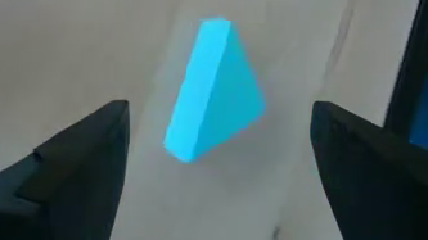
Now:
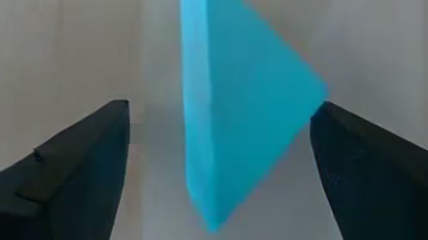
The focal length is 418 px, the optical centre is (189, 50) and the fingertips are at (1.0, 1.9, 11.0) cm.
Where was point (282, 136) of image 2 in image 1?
[237, 126]
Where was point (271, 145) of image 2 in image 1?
[234, 131]
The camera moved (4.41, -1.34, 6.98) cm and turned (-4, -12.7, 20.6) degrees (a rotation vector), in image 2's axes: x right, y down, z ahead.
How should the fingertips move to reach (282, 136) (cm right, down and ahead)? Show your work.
In image 1: (237, 126)
Lens distortion: small
Corrected for the turn = (237, 126) rotated by (4, 12.7, -20.6) degrees = (352, 60)
Disparity in y = 60 - 136 = -76 px
Pixels from centre = 60 - 50 = 10 px
Depth = (focal length × move down - pixels from centre × move ahead) / disparity = (418 × (-1.34) - 10 × 6.98) / (-76) = (-560.12 - 69.8) / (-76) = -629.92 / (-76) = 8.3 cm
Right of the camera = (x - centre x) × depth / focal length = (282 - 189) × 8.3 / 418 = 1.8 cm
Down from the camera = (y - centre y) × depth / focal length = (136 - 50) × 8.3 / 418 = 1.7 cm
Offset = (right, down, depth) - fingertips = (1.8, 1.7, 8.3) - (1.0, 1.9, 11.0) = (0.8, -0.2, -2.7) cm
Would the fingertips close on that exact spot? maybe
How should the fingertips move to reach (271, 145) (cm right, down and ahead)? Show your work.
In image 1: (234, 131)
Lens distortion: small
Corrected for the turn = (234, 131) rotated by (4, 12.7, -20.6) degrees = (351, 66)
Disparity in x = 351 - 271 = 80 px
Pixels from centre = 351 - 189 = 162 px
Depth = (focal length × move right - pixels from centre × move ahead) / disparity = (418 × 4.41 - 162 × 6.98) / 80 = (1843.38 - 1130.76) / 80 = 712.62 / 80 = 8.9 cm
Right of the camera = (x - centre x) × depth / focal length = (271 - 189) × 8.9 / 418 = 1.7 cm
Down from the camera = (y - centre y) × depth / focal length = (145 - 50) × 8.9 / 418 = 2.0 cm
Offset = (right, down, depth) - fingertips = (1.7, 2.0, 8.9) - (1.0, 1.9, 11.0) = (0.7, 0.1, -2.1) cm
Would the fingertips close on that exact spot? yes
